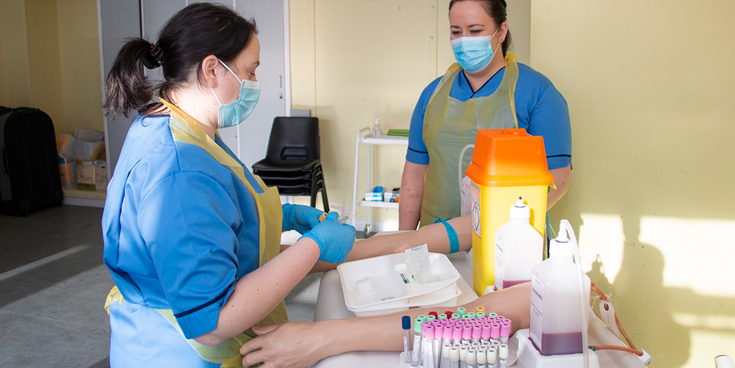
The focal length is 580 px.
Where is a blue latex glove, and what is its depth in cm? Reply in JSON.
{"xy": [332, 239], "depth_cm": 112.4}
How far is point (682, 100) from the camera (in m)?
1.591
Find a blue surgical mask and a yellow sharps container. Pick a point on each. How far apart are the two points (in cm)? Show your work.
Blue surgical mask: at (239, 104), depth ≈ 125.4 cm
Yellow sharps container: at (501, 190), depth ≈ 110.6 cm
Offset in the image plane ≈ 56.2 cm
Depth offset = 125.4 − 110.6 = 14.8 cm
Distance = √(offset in the image plane² + depth offset²) = √(56.2² + 14.8²) = 58.1 cm
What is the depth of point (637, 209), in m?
1.682
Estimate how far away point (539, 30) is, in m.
1.742
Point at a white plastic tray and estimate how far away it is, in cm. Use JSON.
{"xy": [395, 284], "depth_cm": 124.4}
